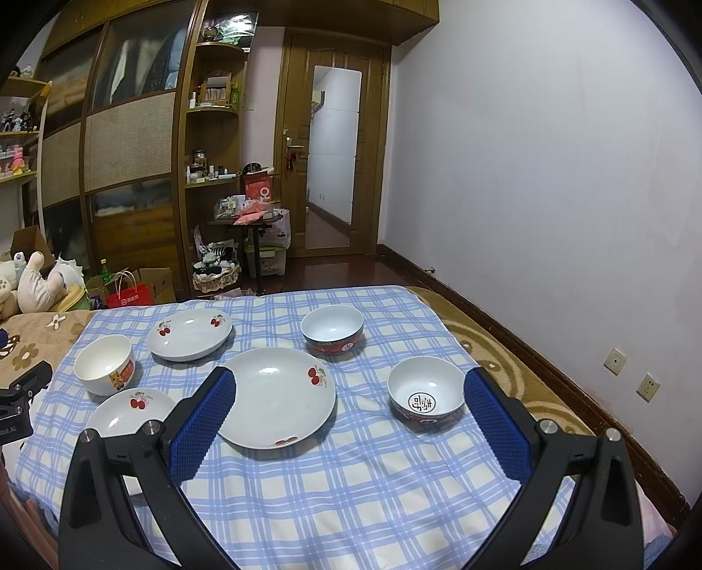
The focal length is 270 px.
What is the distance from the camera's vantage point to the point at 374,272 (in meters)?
2.125

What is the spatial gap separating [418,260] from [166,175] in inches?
69.64

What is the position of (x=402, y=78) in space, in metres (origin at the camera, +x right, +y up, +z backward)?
(0.431, 1.762, -1.703)

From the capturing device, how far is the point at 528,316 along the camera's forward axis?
3.561ft

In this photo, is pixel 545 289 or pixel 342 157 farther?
pixel 342 157

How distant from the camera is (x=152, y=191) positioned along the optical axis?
119.9 centimetres

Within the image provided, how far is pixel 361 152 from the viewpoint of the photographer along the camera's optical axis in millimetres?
2032

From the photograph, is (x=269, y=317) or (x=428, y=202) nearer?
(x=269, y=317)

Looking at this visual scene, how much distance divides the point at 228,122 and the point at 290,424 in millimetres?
1705

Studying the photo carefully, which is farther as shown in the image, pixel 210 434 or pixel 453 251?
pixel 453 251

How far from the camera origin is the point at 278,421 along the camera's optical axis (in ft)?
1.075

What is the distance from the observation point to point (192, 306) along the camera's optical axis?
1.897 feet

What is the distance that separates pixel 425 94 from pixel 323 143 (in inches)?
35.58

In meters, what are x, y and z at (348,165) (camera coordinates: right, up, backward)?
(-0.020, 1.045, -2.091)

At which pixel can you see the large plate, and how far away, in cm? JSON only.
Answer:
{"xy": [276, 397], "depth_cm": 36.6}

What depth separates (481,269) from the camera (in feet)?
4.486

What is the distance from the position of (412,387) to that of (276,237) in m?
1.510

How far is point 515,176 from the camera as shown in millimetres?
1041
